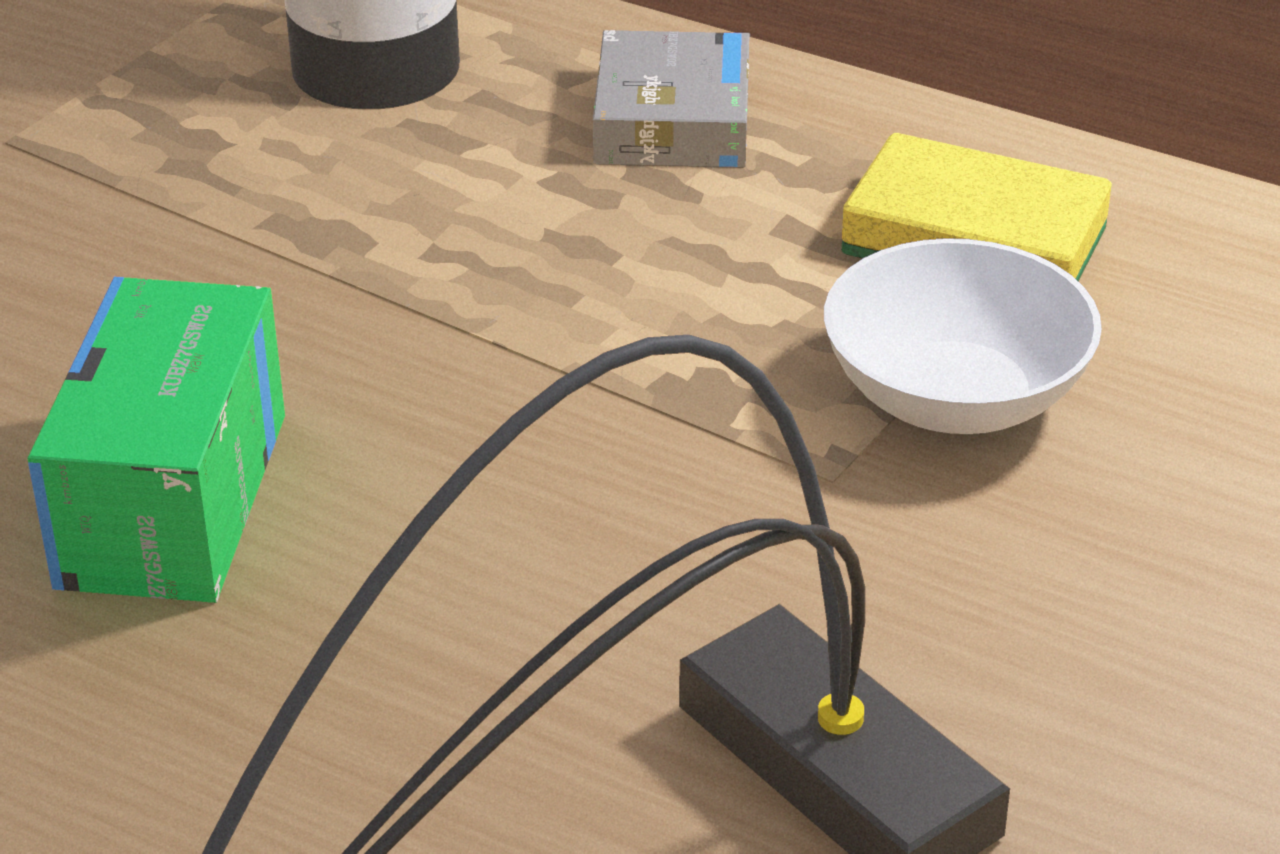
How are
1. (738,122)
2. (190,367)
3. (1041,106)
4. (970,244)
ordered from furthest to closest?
(1041,106) → (738,122) → (970,244) → (190,367)

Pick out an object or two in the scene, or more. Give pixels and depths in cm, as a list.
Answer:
- bowl (961, 333): 121.0 cm

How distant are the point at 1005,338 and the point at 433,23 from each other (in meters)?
0.351

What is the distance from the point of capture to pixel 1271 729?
1.026 metres

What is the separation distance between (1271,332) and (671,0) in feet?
6.201

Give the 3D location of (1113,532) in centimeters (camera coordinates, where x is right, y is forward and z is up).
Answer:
(19.6, 111.6, -4.4)

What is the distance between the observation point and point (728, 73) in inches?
53.04

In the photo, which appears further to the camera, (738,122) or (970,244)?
(738,122)

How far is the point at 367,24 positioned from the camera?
1342 millimetres

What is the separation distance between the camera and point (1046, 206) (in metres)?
1.253

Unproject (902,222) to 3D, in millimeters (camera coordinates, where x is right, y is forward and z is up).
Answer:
(122, 1246, 95)

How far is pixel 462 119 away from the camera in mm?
1366

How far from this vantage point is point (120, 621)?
1076mm

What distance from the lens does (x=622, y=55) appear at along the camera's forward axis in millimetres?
1361

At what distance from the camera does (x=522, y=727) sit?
3.375 feet

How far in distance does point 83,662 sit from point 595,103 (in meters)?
0.418

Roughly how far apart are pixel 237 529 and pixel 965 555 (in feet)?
0.984

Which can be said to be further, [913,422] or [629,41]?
[629,41]
